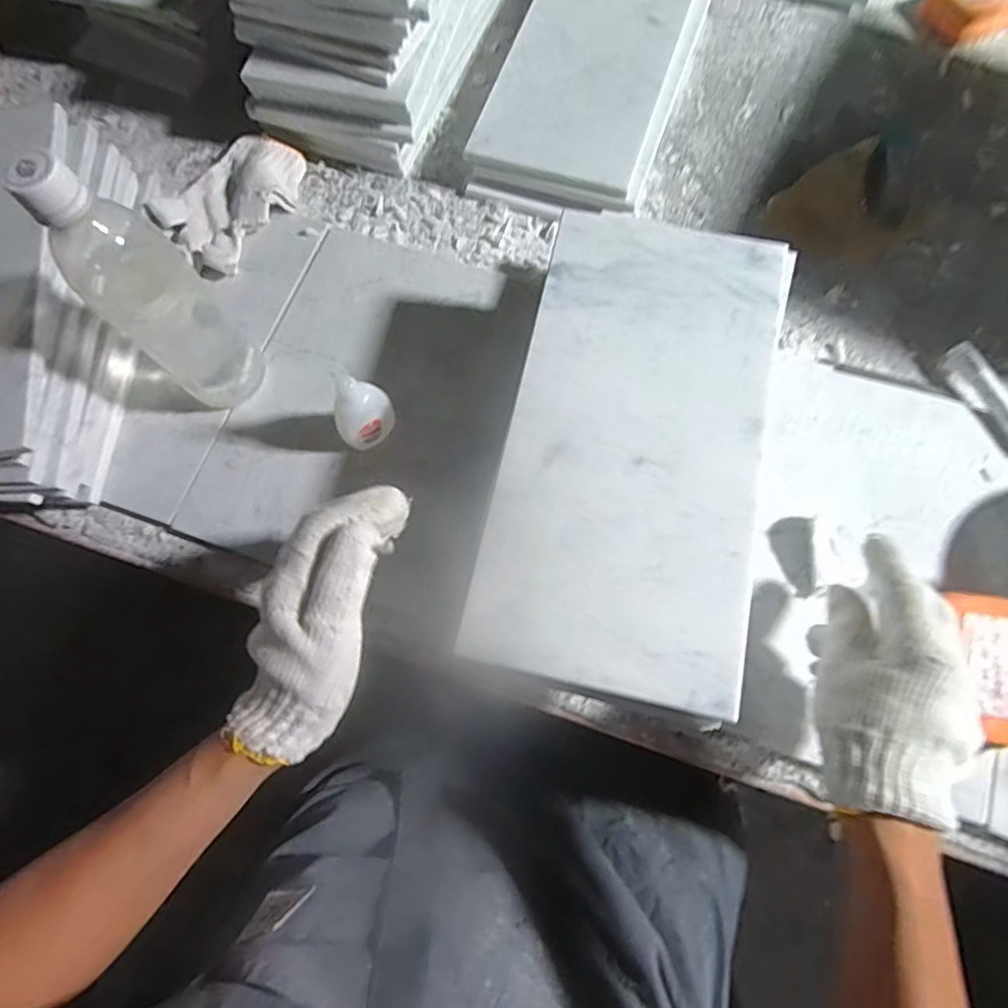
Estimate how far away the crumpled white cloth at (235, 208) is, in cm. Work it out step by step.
Opposite edges: (185, 252), (297, 150)
Real size ~ 13.9 cm
Size in pixels = sqrt((297 - 185)**2 + (252 - 150)**2) = 151 px
Focal length ~ 570 px
Depth = focal length * real size / size in pixels = 570 * 13.9 / 151 = 52.5 cm
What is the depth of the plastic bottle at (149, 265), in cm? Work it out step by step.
Opposite edges: (11, 167), (258, 389)
Real size ~ 22.3 cm
Size in pixels = sqrt((258 - 11)**2 + (389 - 167)**2) = 332 px
Depth = focal length * real size / size in pixels = 570 * 22.3 / 332 = 38.3 cm
